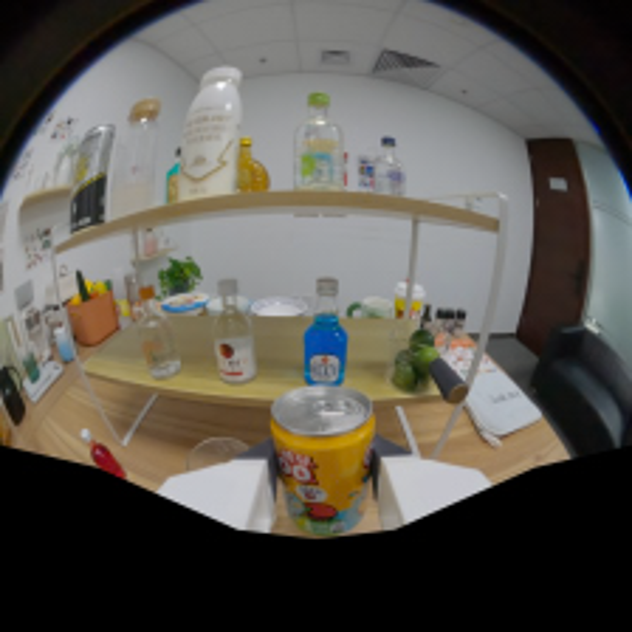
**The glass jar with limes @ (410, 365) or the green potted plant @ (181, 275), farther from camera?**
green potted plant

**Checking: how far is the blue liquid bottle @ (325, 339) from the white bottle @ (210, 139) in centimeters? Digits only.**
19.4

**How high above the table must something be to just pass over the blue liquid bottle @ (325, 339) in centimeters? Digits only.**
25.4

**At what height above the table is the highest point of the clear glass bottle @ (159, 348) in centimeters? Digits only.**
24.7

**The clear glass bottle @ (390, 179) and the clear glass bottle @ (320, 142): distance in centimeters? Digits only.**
13.5

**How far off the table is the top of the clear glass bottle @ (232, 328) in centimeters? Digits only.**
25.4

